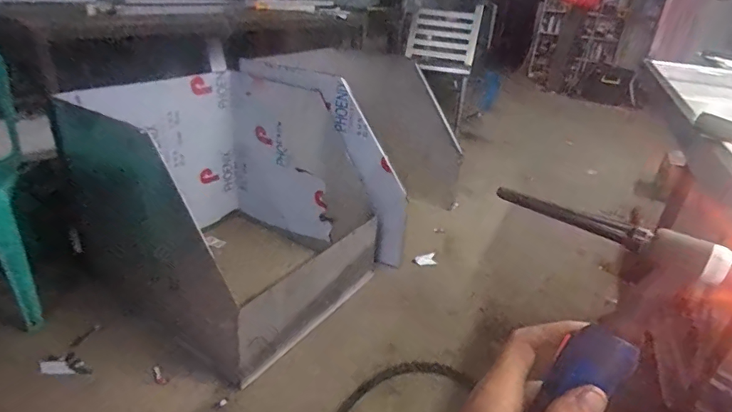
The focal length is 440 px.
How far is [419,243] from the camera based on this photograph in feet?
6.01

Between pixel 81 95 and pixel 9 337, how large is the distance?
73.6cm

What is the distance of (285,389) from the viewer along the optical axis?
1176 mm

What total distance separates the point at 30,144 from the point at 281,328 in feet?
5.18

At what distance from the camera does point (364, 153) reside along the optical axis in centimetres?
156.6

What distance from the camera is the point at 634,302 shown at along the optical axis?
0.27 metres

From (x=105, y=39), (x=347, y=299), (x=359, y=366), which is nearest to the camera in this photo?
(x=359, y=366)

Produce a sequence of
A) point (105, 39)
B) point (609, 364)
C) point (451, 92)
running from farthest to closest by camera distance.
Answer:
point (451, 92) → point (105, 39) → point (609, 364)

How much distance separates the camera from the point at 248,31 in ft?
7.66

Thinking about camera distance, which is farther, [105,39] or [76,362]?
[105,39]

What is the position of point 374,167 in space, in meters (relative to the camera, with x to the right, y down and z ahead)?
(0.029, -0.138, 1.572)

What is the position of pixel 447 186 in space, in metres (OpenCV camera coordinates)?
(0.386, -0.093, 2.098)

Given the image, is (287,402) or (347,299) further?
(347,299)

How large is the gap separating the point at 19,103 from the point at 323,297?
1402mm

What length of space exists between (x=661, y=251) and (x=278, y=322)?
3.633 ft

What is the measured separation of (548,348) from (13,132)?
2344 millimetres

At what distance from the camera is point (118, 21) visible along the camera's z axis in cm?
166.7

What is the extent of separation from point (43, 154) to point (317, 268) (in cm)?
158.4

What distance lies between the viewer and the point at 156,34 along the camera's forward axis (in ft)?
6.28

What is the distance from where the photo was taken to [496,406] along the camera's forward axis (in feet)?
0.86

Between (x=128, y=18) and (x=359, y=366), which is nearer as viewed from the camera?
(x=359, y=366)

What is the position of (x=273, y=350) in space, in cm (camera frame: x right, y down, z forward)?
(-25.9, 40.2, 123.4)

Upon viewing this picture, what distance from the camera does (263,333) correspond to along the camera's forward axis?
1191 millimetres
